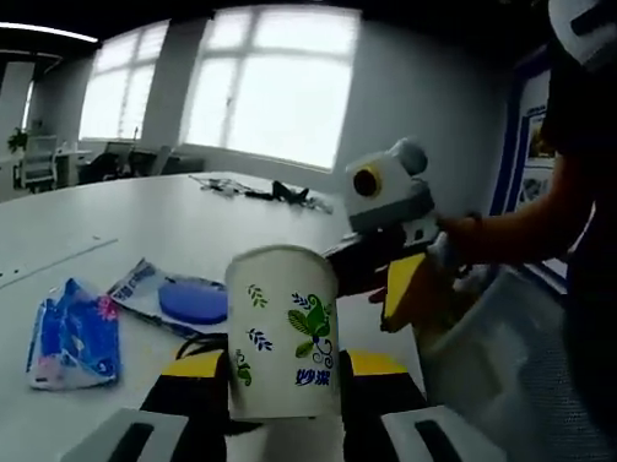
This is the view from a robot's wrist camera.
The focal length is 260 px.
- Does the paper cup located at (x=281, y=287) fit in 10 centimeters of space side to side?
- Yep.
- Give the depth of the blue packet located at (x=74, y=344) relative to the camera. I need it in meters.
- Depth: 0.174 meters.
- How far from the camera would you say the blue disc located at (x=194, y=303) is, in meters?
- It's roughly 0.313 meters from the lens.
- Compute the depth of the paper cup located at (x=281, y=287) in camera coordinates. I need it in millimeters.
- I'd say 117 millimeters.
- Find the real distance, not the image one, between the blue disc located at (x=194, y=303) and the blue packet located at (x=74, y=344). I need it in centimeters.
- It's about 16.4 centimeters.
